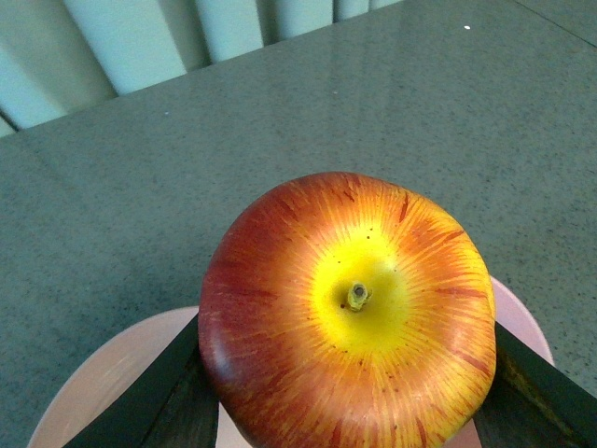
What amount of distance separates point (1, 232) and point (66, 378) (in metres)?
0.171

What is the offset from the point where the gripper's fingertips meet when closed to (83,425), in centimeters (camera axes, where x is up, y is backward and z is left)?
(-10.7, -14.0, 15.0)

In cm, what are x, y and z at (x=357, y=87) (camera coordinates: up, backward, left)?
(16.9, -44.2, -7.0)

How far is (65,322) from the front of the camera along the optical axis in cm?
29.7

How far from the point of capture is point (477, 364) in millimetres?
71

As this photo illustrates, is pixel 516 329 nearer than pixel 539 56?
Yes

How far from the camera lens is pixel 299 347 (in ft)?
0.228

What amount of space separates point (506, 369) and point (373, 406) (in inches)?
1.16

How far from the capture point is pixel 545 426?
0.065m

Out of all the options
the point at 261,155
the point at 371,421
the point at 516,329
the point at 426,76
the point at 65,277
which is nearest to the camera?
the point at 371,421

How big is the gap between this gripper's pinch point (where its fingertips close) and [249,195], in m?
0.271

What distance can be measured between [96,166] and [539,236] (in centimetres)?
43.6

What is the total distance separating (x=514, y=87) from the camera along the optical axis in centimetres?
43.1

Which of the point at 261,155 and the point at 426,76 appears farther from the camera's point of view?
the point at 426,76

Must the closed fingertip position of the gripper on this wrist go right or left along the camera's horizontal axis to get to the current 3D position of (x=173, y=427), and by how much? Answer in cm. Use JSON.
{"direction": "left", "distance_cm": 3.1}

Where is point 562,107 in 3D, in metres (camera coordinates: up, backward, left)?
(0.135, -0.409, -0.292)

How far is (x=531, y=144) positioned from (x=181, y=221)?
360 mm

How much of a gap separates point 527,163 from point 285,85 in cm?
27.9

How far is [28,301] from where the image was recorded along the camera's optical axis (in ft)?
1.011

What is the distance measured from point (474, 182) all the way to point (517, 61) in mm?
217

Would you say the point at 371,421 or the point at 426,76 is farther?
the point at 426,76

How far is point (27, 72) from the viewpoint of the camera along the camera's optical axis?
38.8cm

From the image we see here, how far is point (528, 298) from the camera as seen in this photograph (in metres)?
0.293

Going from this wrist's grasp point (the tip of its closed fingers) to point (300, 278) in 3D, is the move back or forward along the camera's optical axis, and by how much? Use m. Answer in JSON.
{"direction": "back", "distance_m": 0.027}

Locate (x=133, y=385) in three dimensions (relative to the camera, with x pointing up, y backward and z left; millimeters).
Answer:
(-29, -68, 30)

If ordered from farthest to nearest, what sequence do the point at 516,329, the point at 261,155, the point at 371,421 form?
the point at 261,155 → the point at 516,329 → the point at 371,421

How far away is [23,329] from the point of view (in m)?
0.295
